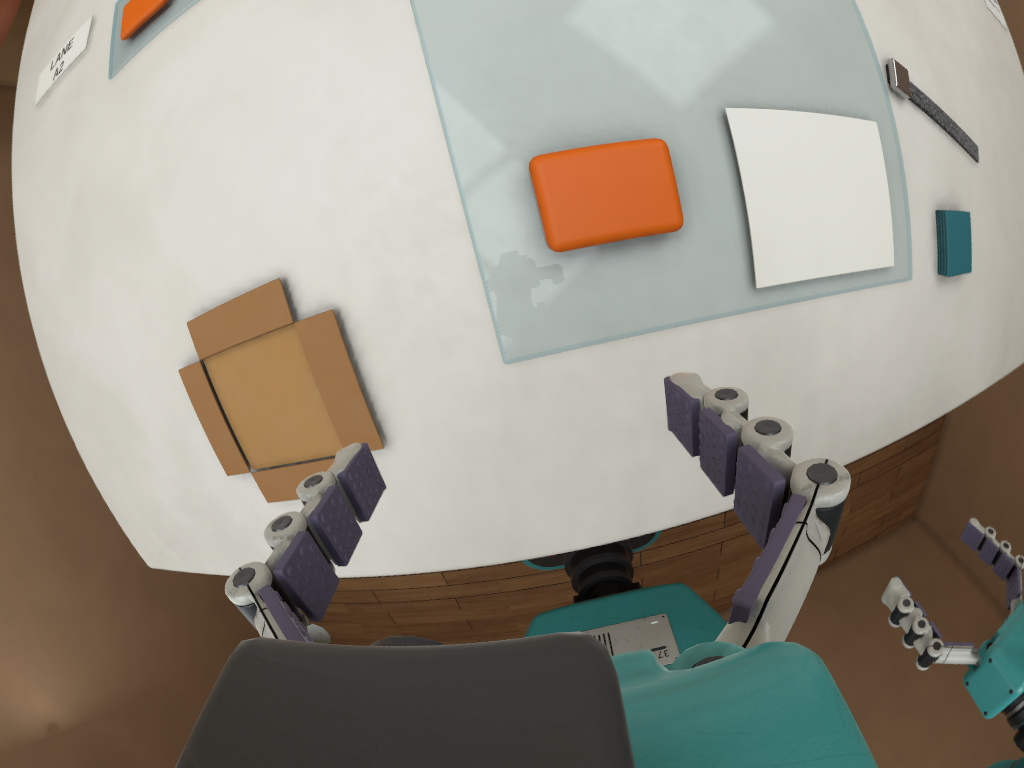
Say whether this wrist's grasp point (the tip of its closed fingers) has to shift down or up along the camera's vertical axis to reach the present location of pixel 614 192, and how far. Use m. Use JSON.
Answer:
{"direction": "up", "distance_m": 0.184}

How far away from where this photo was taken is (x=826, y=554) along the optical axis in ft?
0.221

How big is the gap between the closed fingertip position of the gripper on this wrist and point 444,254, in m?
0.257

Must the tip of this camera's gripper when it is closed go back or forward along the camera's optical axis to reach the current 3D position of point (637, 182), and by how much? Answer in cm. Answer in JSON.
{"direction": "forward", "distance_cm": 15.1}

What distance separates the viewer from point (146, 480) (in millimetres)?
467

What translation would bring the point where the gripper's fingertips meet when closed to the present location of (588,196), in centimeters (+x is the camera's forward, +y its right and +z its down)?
(15.7, 6.3, -17.9)

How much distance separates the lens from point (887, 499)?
4.722 ft

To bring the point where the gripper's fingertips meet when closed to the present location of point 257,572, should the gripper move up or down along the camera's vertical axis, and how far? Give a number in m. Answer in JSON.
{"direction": "down", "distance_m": 0.030}

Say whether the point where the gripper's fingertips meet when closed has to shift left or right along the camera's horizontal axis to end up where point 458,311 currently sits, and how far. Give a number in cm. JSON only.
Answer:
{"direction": "left", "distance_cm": 5.3}

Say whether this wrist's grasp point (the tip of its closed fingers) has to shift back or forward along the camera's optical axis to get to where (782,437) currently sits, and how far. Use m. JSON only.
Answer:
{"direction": "back", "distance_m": 0.064}

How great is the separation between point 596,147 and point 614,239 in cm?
8.4

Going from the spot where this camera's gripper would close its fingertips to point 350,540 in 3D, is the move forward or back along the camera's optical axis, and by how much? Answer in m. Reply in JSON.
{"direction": "back", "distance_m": 0.030}

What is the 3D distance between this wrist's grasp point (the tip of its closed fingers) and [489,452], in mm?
286

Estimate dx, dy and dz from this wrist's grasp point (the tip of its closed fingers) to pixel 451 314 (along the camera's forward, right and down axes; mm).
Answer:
(225, -60, -87)

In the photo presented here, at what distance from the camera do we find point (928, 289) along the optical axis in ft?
1.120

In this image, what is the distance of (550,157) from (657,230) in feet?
0.371

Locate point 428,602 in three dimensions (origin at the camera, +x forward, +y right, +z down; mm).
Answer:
(1587, -380, 993)

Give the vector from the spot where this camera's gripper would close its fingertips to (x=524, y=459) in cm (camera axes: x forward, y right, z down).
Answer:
(28.3, 1.2, 6.3)

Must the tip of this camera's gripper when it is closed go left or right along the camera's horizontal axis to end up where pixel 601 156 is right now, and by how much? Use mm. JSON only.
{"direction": "right", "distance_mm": 74}

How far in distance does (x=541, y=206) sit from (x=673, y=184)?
0.121 m
